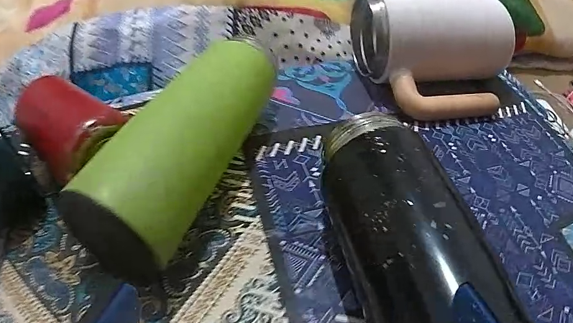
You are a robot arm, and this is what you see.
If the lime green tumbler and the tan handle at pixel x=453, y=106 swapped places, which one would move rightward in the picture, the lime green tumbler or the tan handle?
The lime green tumbler.
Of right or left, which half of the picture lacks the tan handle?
Left.
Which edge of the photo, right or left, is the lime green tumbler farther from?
Right.
